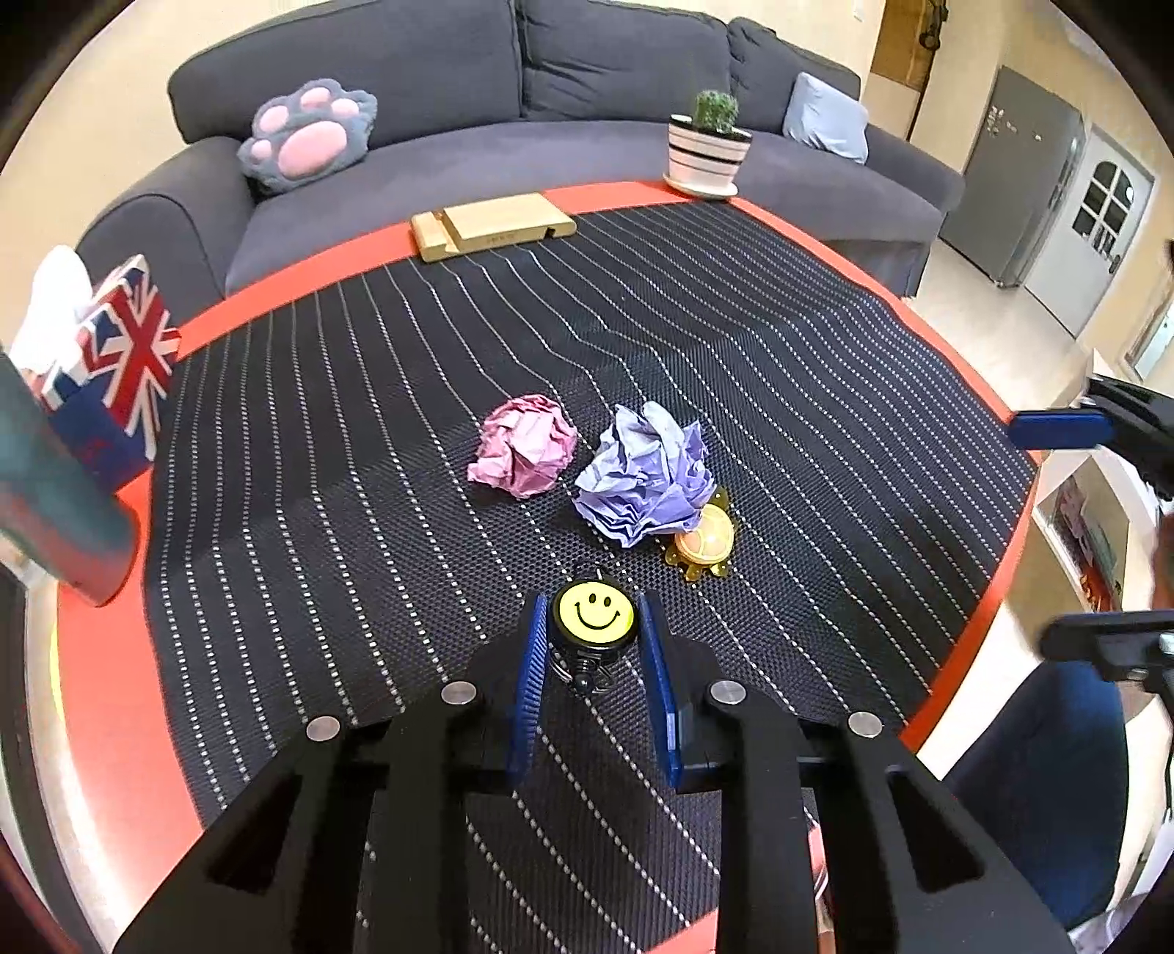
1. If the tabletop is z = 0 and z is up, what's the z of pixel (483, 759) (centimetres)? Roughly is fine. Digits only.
8
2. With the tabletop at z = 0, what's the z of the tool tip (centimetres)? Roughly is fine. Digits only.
3
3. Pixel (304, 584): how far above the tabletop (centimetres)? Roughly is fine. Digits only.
0
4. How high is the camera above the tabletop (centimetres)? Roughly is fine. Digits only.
16
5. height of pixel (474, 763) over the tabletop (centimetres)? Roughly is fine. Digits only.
8
